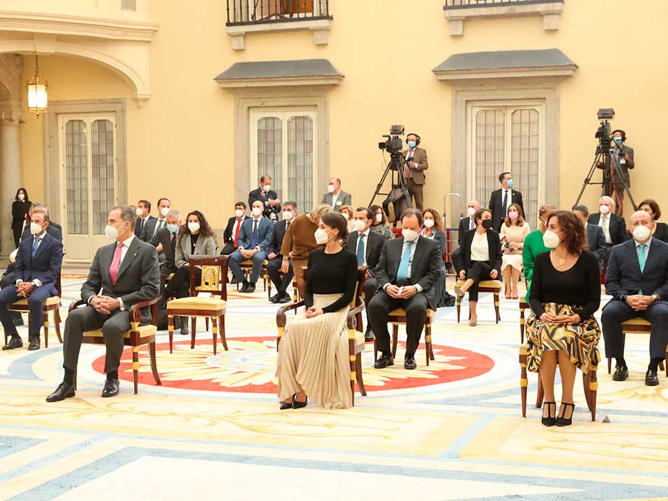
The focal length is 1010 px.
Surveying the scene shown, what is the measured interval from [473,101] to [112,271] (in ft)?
31.4

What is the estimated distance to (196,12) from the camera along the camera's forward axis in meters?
16.9

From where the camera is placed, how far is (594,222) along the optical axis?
13.1 m

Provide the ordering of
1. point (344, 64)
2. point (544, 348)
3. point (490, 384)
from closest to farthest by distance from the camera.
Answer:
point (544, 348)
point (490, 384)
point (344, 64)

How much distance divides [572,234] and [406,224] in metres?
2.22

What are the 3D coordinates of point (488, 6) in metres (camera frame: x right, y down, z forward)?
(2.29, -3.63, 15.10)

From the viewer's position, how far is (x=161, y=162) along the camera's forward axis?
17274mm

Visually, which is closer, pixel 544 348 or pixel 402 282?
pixel 544 348

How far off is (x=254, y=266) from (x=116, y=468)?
8.74m

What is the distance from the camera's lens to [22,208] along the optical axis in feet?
57.5

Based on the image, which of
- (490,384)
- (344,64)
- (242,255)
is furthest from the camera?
(344,64)

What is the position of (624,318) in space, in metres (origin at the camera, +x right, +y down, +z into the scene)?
(2.04, 0.48, 7.11)

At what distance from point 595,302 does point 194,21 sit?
12.3 meters

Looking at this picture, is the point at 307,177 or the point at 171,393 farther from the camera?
the point at 307,177

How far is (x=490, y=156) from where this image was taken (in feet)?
51.2

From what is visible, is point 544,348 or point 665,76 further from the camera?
point 665,76

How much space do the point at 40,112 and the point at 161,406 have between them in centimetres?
1245

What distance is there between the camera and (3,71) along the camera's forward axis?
1775 cm

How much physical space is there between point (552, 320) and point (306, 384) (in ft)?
5.07

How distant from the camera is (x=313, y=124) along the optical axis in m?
16.4

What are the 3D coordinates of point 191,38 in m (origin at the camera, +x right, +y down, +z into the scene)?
(-2.38, -3.53, 16.93)

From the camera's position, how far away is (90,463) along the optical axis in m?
4.95

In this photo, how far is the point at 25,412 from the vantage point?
6.14 metres
